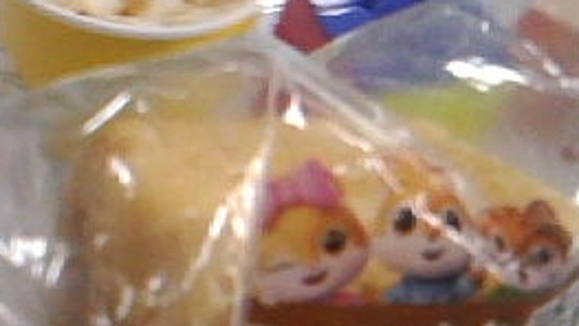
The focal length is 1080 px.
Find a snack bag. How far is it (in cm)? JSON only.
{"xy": [216, 234], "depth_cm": 10.7}
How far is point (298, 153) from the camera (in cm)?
11.5
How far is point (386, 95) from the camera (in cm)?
14.2
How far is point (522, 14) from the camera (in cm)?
15.6
